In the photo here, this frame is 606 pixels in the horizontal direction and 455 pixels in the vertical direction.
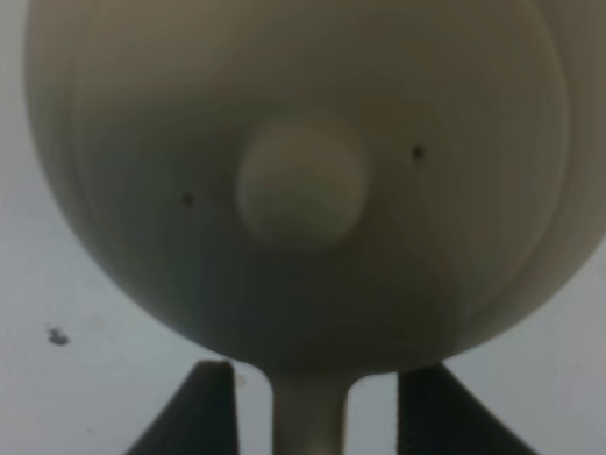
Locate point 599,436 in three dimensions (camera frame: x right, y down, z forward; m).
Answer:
(0.072, 0.051, 0.175)

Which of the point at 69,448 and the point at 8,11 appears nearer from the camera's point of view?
the point at 8,11

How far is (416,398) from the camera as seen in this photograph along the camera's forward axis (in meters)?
0.10

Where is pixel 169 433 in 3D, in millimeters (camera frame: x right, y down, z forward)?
(-18, 27, 92)

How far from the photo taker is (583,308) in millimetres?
161

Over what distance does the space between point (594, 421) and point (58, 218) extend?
136mm

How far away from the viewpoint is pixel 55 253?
0.541 ft

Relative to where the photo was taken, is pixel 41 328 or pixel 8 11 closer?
pixel 8 11

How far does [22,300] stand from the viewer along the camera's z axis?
17.2cm

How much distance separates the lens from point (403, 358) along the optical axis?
0.10 m

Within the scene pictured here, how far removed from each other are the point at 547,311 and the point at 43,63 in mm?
121

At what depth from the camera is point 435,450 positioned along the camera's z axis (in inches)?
3.45

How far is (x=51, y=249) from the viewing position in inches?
6.47

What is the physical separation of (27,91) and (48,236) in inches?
1.38

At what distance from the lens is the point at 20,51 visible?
0.470 feet

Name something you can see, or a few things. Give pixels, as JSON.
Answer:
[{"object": "loop handle", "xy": [309, 442]}, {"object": "teapot", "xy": [296, 70]}]
